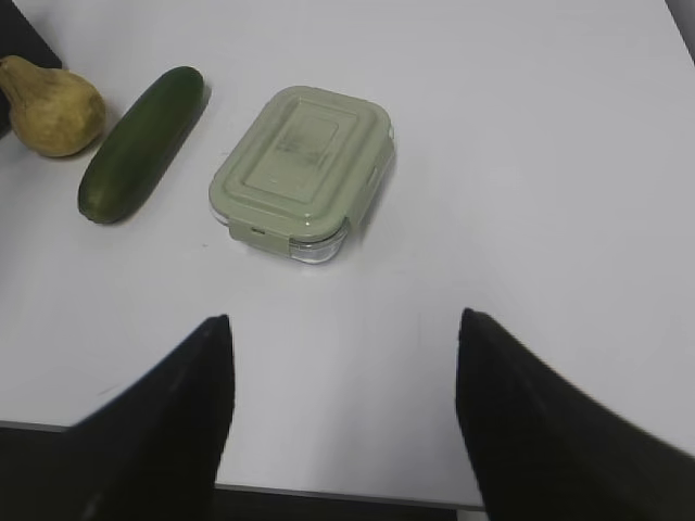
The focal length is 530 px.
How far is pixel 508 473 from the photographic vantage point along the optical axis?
0.091 metres

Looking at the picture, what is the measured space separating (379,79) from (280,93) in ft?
0.436

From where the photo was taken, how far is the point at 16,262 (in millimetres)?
399

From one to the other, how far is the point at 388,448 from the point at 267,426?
0.250 ft

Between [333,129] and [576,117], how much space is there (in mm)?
233

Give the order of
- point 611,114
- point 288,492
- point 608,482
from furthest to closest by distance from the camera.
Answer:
point 611,114 → point 288,492 → point 608,482

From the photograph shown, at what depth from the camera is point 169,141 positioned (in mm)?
445

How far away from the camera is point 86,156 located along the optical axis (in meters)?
0.460

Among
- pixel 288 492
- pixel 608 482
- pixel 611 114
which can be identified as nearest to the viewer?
pixel 608 482

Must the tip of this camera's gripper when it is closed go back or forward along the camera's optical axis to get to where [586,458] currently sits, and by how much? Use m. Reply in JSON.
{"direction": "back", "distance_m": 0.053}

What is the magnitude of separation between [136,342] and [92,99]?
209 millimetres

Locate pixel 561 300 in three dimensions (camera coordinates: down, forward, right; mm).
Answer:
(42, 383, 151)

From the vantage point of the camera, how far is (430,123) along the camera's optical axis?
482mm

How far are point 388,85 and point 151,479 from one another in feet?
1.568

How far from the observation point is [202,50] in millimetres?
543

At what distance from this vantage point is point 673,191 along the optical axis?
1.428ft

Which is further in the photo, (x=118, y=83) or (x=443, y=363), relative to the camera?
(x=118, y=83)

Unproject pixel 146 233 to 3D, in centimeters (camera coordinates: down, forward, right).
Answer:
(-0.5, 41.6, -15.9)

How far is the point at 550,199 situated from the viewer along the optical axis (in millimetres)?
432

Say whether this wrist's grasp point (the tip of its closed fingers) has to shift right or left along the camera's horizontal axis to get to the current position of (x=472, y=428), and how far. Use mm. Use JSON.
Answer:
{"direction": "right", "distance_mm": 26}

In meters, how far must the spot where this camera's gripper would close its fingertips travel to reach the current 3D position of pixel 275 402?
0.240

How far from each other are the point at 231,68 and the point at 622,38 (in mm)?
397

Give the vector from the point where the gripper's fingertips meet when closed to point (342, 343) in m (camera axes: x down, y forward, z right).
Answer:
(0.045, 0.246, -0.004)

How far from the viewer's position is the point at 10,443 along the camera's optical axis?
327mm

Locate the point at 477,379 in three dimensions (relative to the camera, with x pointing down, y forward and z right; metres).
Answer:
(0.027, 0.105, 0.025)

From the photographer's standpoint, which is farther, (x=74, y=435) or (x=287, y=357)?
(x=287, y=357)

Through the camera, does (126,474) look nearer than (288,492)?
Yes
